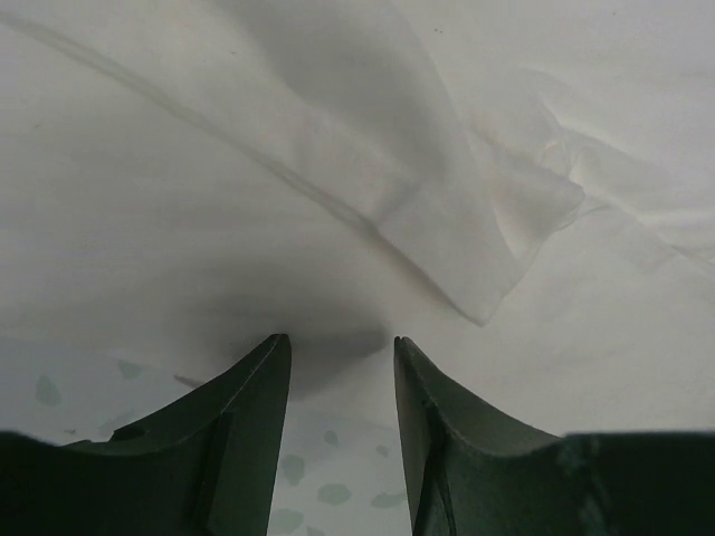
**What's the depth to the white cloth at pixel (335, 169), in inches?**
Roughly 5.8 in

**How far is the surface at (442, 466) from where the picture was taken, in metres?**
Roughly 0.064 m

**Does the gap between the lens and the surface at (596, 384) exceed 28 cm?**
No

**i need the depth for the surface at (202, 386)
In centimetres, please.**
Roughly 9.6 cm

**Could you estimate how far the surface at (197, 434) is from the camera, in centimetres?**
Roughly 6.9 cm

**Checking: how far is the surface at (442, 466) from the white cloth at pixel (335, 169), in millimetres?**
Roughly 107 mm

